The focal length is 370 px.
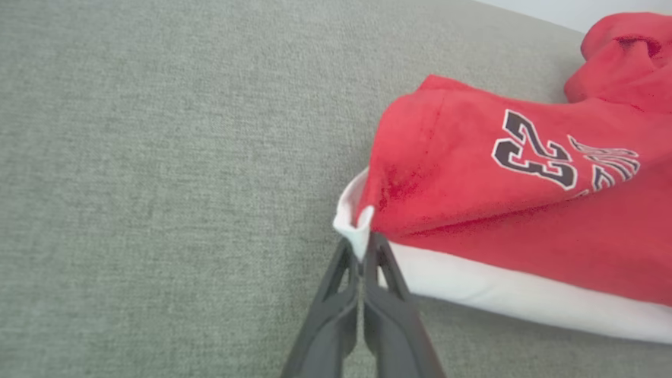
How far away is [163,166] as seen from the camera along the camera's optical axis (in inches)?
5.90

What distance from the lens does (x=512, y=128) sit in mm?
153

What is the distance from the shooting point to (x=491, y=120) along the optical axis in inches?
5.93

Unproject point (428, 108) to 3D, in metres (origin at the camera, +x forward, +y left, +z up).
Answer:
(0.138, -0.034, 0.029)

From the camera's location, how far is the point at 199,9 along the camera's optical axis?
0.228 m

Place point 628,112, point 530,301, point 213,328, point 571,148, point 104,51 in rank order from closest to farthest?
point 213,328, point 530,301, point 571,148, point 104,51, point 628,112

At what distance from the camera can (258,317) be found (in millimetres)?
122

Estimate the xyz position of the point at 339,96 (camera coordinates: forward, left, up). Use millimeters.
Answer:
(201, -3, 48)

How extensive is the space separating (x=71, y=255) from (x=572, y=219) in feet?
0.671

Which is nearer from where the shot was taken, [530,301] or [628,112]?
[530,301]

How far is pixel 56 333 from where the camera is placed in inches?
4.23

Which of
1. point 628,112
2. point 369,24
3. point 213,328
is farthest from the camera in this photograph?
point 369,24

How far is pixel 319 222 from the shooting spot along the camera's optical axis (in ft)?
0.488

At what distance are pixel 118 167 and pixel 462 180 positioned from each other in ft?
0.425

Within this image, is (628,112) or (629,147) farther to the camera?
(628,112)

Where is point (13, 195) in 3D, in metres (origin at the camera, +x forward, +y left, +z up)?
(0.130, 0.111, -0.002)

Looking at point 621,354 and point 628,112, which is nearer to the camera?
point 621,354

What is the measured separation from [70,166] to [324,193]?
0.314 feet

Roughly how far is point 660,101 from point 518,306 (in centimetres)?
18.5

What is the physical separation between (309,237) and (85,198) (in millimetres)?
81

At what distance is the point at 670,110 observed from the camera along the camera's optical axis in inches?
8.54

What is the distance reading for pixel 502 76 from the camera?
0.269 metres

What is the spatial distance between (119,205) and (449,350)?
0.131m
